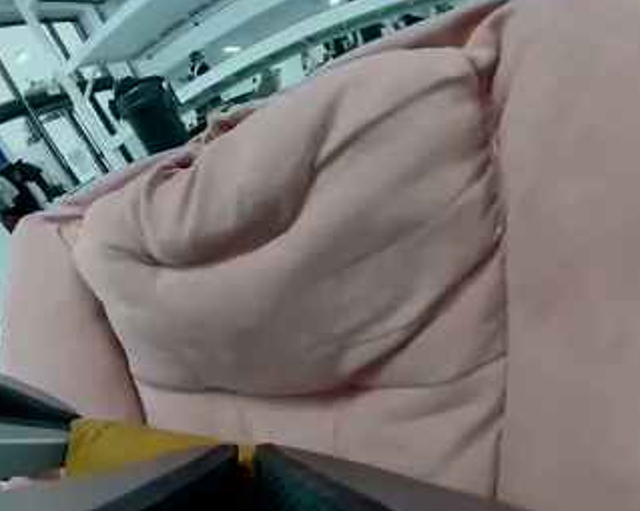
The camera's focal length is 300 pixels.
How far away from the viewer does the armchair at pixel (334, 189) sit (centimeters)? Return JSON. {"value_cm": 17.6}
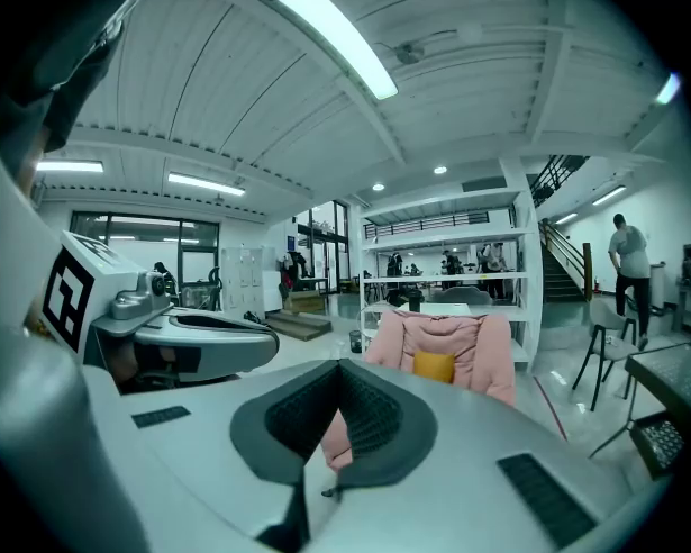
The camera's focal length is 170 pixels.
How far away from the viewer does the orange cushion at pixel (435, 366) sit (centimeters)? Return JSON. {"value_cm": 65.3}
